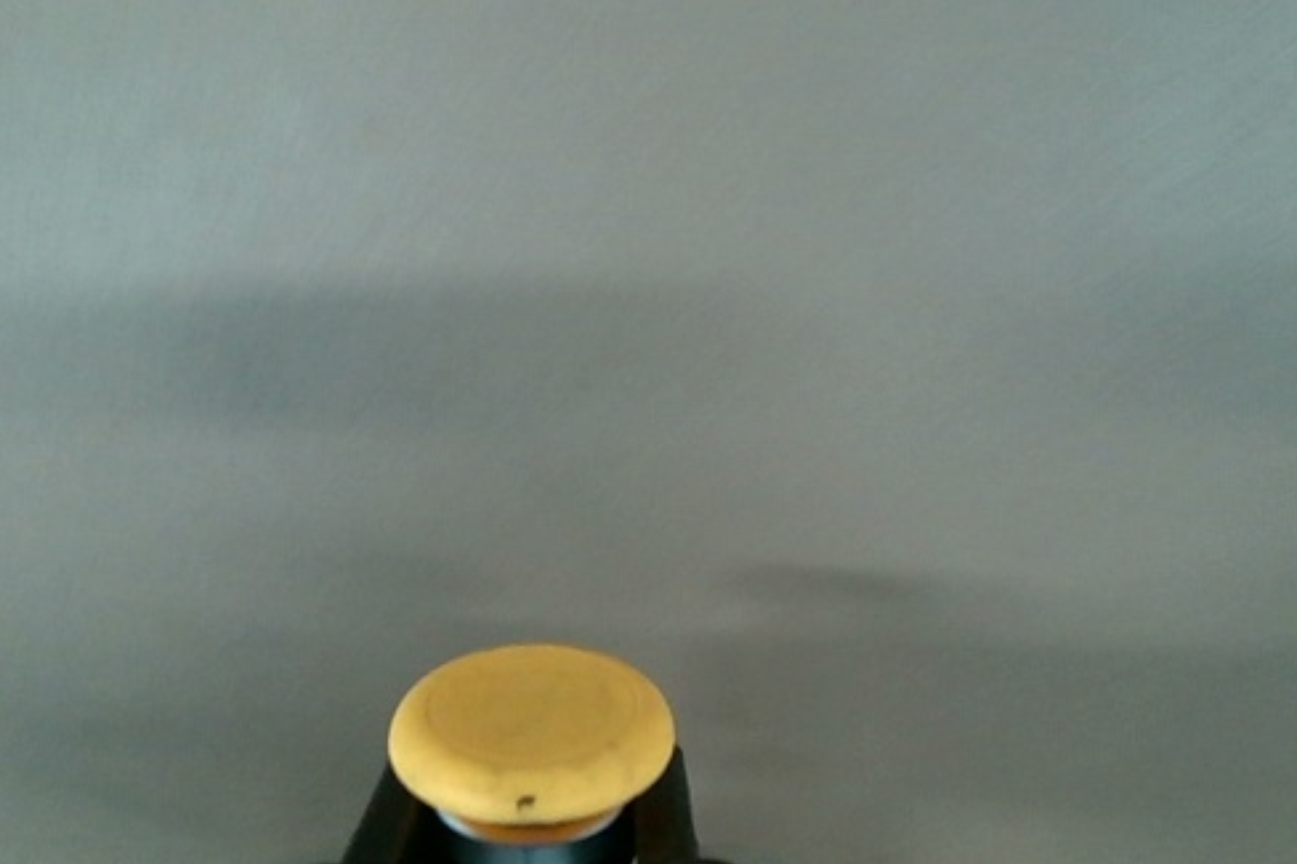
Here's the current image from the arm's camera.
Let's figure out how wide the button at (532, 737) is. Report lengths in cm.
4.0cm
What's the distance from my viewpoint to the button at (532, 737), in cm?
14.4cm
